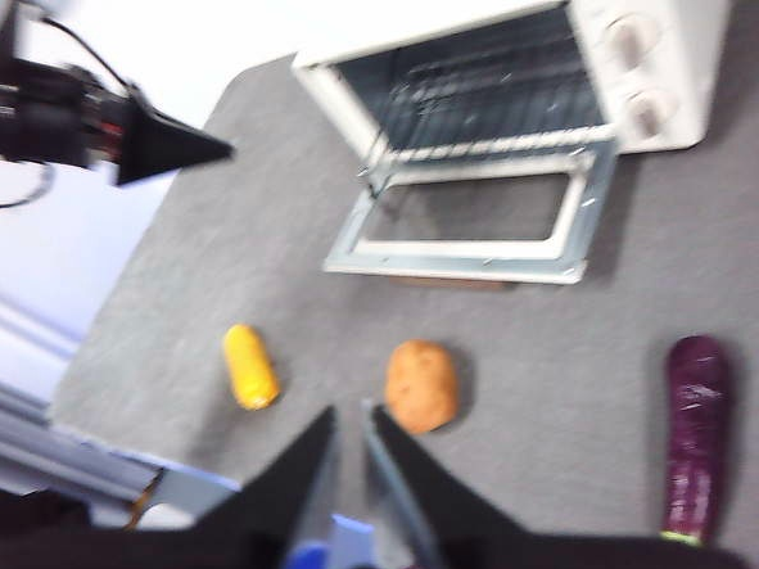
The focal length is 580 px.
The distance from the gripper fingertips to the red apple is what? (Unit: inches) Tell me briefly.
This photo doesn't show any red apple.
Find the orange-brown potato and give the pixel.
(421, 385)
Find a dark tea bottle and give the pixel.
I can't find the dark tea bottle in this picture.
